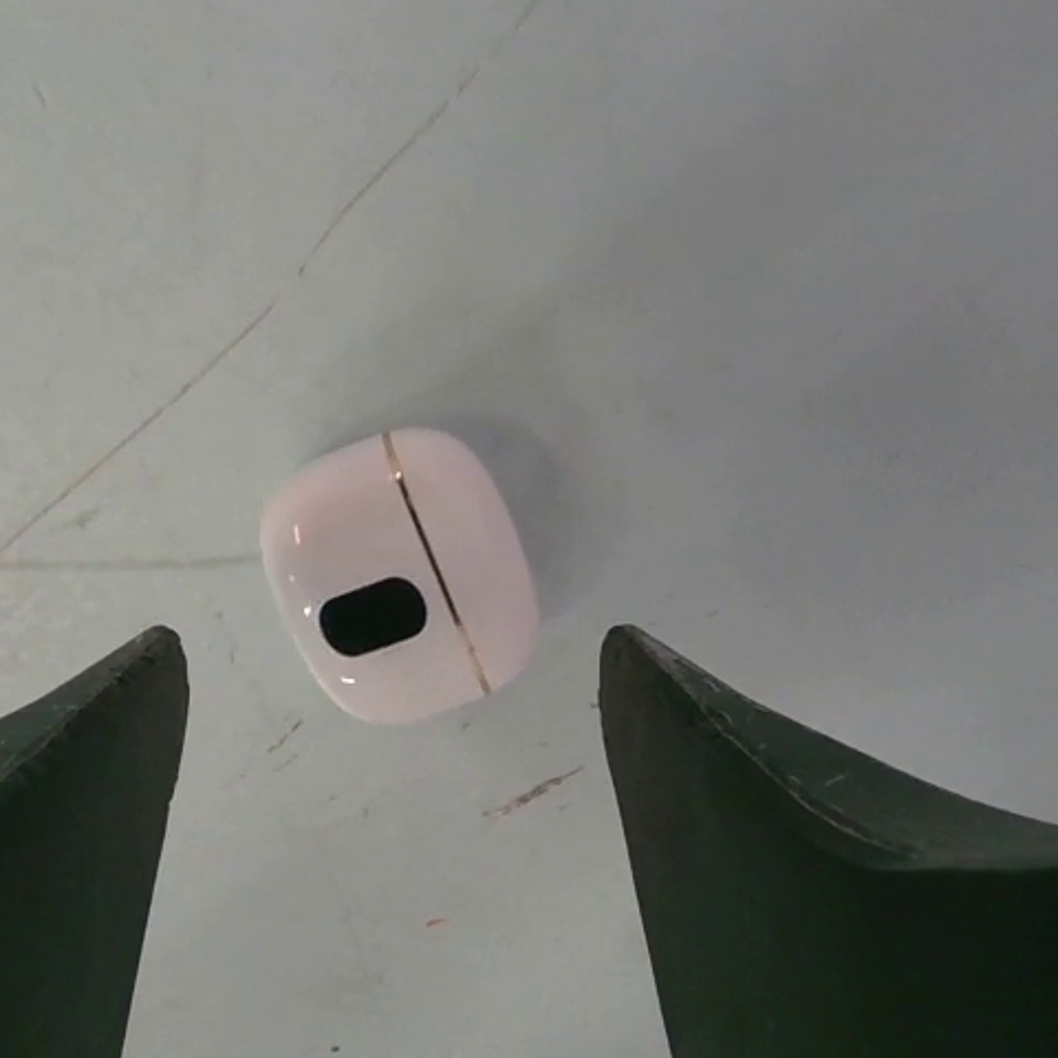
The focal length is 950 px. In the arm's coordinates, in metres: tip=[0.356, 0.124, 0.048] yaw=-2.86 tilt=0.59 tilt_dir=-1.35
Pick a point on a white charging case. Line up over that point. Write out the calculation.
White charging case: pixel (400, 578)
Spot straight below the gripper: (383, 604)
Gap right in the image ≈ 0.003 m
Gap up in the image ≈ 0.004 m
Image right, in the arm's axes = (cos(yaw), sin(yaw)) = (cos(-2.86), sin(-2.86)) = (-0.961, -0.278)
Image up, in the arm's axes = (-sin(yaw), cos(yaw)) = (0.278, -0.961)
Move = gap right × image right + gap up × image up = 0.003 × (-0.961, -0.278) + 0.004 × (0.278, -0.961) = (-0.002, -0.005) m
Target = tip + move = (0.356, 0.124) + (-0.002, -0.005) = (0.354, 0.119) m
Length of the move = √((-0.002)² + (-0.005)²) = 0.005 m
Lined up already (within 0.02 m)? 0.005 < 0.02, so yes
